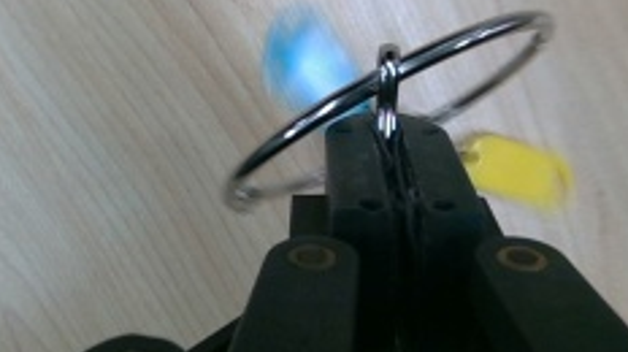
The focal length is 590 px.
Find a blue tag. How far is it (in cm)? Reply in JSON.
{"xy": [307, 63], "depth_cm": 21.8}
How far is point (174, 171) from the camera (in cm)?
21.7
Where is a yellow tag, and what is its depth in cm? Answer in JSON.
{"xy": [515, 169], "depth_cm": 22.9}
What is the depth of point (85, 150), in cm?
21.4
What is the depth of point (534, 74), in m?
0.226
